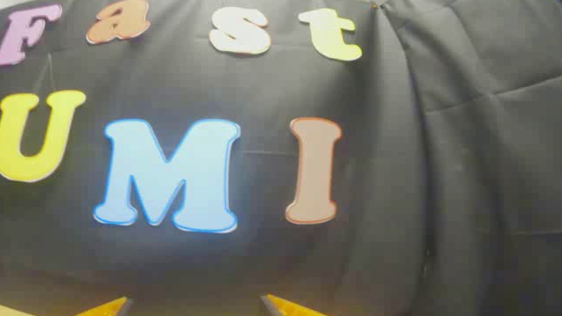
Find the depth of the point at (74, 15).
around 71.3 centimetres
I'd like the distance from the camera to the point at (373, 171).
around 79.0 centimetres
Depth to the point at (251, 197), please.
around 67.6 centimetres
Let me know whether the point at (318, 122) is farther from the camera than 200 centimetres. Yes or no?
no
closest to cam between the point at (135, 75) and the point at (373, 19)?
the point at (135, 75)
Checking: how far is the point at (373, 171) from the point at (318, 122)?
around 22.2 centimetres
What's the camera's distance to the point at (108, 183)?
around 58.3 centimetres
